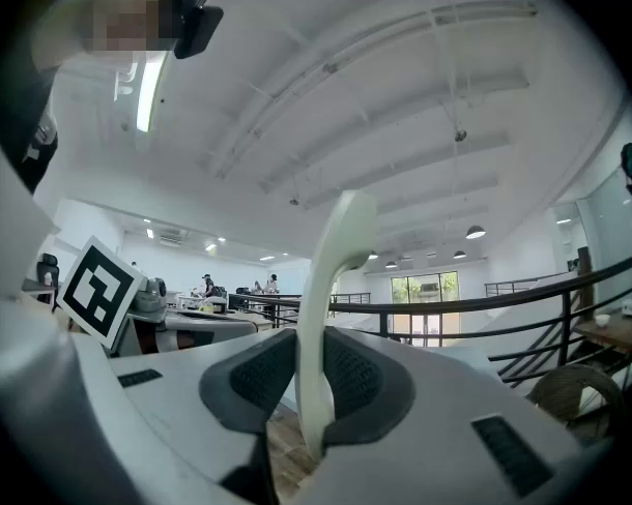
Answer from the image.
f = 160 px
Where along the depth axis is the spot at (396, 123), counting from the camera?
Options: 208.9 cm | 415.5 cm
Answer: 208.9 cm
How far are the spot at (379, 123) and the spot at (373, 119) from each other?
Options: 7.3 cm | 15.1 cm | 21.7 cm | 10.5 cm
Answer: 15.1 cm
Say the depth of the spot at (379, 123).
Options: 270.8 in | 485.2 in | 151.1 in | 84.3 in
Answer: 84.3 in
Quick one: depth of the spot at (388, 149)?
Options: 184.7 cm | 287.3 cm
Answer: 287.3 cm
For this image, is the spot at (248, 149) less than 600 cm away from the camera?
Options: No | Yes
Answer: Yes
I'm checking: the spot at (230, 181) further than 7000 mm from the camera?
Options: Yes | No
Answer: No
